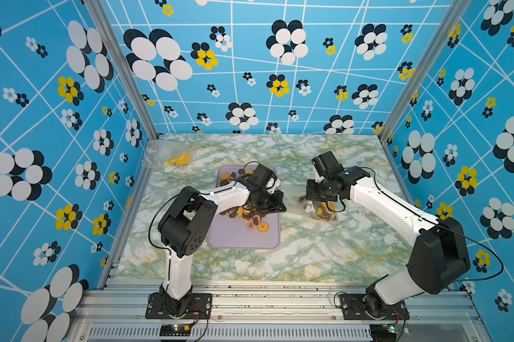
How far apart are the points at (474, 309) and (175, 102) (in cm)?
133.7
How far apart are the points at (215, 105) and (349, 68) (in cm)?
60.8
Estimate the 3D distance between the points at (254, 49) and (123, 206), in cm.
84.5
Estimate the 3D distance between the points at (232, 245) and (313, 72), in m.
0.765
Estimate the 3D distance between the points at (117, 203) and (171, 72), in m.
0.578
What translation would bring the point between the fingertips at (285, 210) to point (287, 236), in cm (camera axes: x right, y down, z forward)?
0.8, 9.6, -1.0
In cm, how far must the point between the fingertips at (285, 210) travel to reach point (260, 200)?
15.5
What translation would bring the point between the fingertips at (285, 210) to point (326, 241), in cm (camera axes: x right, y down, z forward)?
15.2, 11.1, -1.9
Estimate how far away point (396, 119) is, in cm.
113.7
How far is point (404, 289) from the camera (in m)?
0.553
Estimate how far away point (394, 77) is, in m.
1.012
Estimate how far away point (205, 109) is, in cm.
115.1
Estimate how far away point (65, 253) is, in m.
0.695
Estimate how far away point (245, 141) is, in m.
1.212
